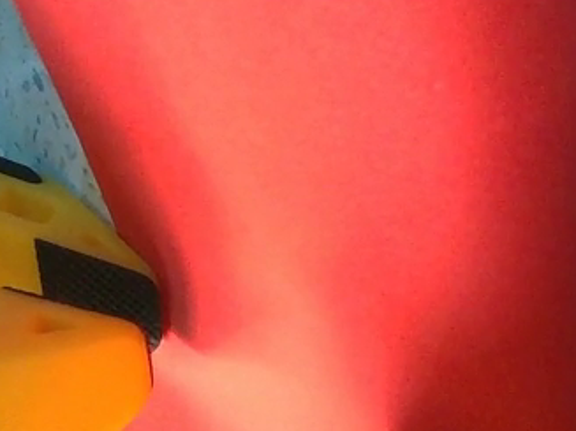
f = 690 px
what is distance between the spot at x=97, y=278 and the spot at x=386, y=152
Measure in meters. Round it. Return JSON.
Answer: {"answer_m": 0.07}
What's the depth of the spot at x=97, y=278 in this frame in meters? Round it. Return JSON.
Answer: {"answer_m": 0.12}
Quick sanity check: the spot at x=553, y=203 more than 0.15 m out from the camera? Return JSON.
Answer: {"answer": false}
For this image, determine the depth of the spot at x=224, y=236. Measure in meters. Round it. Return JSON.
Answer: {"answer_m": 0.10}
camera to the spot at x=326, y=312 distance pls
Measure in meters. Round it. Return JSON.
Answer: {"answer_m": 0.09}
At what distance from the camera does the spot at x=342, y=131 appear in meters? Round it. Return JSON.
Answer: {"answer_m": 0.08}
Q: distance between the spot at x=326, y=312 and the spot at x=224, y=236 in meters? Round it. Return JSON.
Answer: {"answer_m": 0.02}
